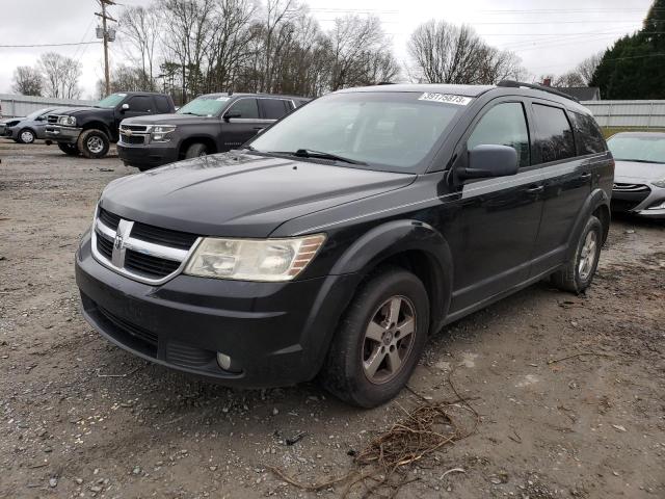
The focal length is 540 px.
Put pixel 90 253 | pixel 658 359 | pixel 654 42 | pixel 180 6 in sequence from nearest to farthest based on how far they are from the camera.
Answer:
1. pixel 90 253
2. pixel 658 359
3. pixel 180 6
4. pixel 654 42

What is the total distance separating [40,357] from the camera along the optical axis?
10.8ft

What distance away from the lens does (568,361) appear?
3648mm

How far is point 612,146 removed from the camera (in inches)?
400

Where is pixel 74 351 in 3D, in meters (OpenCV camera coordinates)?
(-1.63, 0.64, 3.38)

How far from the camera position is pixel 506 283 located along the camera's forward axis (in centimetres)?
373

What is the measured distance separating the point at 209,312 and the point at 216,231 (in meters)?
0.35

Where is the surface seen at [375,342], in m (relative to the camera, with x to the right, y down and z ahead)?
(0.22, 0.48, 2.80)

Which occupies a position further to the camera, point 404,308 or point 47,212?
point 47,212

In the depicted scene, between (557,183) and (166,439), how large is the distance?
3.26 m

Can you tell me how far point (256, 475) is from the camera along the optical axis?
2371mm

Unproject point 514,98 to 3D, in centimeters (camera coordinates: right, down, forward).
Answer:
(130, -108, 382)

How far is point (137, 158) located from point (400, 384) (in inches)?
340

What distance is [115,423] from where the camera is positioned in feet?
8.79

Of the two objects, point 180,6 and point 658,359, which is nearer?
point 658,359

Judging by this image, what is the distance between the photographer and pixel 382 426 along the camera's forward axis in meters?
2.76

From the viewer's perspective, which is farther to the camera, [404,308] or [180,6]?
[180,6]

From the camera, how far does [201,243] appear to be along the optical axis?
7.72 ft

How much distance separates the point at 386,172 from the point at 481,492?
1715 mm

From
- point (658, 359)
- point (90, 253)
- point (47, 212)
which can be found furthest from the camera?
point (47, 212)

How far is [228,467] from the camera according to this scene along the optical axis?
2.41 m

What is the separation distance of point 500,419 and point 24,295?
12.0ft

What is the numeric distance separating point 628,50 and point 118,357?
210ft
